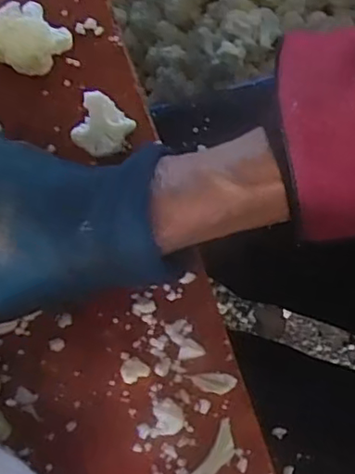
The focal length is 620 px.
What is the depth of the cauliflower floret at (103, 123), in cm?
32.6
